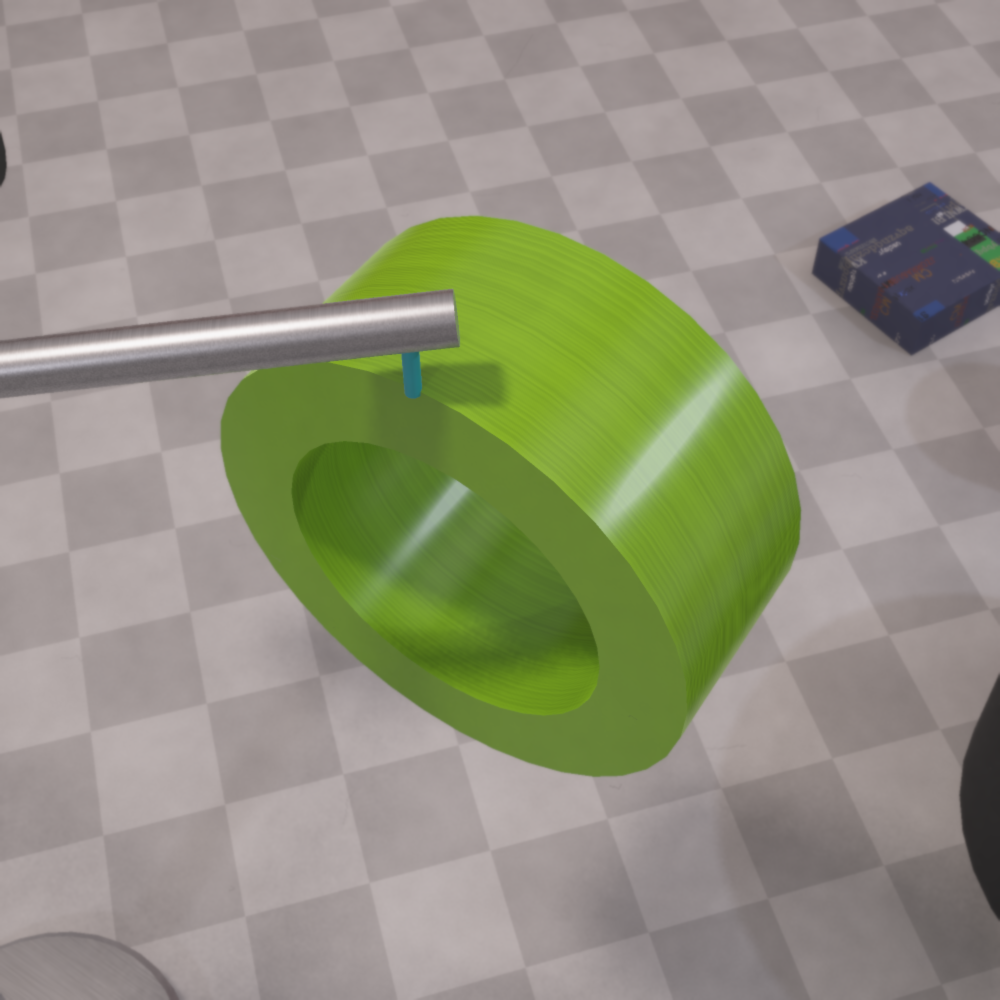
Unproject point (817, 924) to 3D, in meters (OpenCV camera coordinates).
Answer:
(0.127, 0.170, 0.570)

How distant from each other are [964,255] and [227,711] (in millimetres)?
460

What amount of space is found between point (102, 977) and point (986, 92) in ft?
2.424

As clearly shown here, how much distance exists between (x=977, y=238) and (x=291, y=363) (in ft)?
2.088

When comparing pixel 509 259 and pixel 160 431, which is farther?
pixel 160 431

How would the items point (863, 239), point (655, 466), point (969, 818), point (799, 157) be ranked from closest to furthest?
point (655, 466)
point (969, 818)
point (863, 239)
point (799, 157)

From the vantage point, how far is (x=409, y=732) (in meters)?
0.626

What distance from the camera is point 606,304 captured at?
0.263 m

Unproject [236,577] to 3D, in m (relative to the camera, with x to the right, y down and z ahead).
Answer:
(-0.125, 0.037, 0.678)

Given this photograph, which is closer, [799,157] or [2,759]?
[2,759]

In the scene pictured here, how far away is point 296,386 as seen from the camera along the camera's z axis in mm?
269

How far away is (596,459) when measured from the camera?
24.7 cm

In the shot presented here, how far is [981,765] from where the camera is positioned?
1.875 feet

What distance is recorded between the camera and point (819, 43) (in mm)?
947

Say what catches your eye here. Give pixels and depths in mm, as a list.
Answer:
- box (914, 267): 770 mm

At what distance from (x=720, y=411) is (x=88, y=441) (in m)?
0.531

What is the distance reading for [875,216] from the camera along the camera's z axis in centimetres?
79.6

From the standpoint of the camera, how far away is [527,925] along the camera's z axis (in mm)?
571
